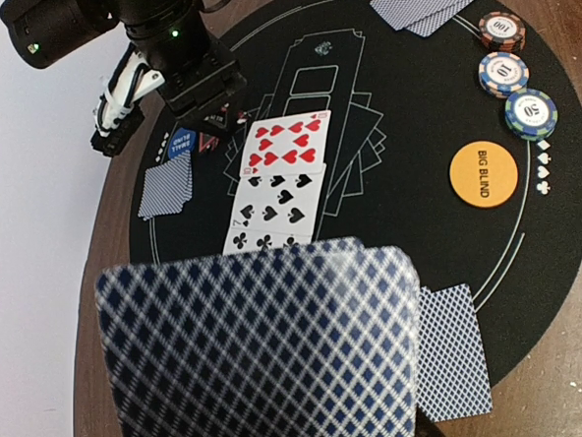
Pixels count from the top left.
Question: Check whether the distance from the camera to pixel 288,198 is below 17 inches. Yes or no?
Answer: yes

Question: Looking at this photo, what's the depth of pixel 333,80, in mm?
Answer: 288

